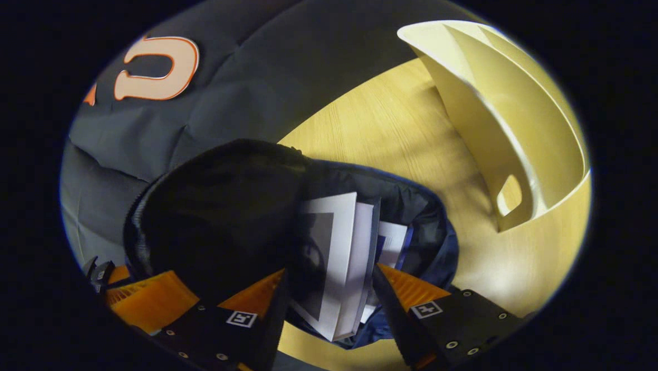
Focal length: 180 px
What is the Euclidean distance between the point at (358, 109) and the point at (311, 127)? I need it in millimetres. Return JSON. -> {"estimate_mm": 153}
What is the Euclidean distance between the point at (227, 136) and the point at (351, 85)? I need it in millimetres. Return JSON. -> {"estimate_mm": 375}
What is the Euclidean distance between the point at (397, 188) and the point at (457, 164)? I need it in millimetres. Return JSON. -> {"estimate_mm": 100}
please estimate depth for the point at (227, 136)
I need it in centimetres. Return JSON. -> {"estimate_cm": 43.0}
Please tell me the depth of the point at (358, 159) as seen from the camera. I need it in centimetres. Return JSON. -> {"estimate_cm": 33.5}
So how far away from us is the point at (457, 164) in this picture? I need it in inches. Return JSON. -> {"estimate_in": 8.0}
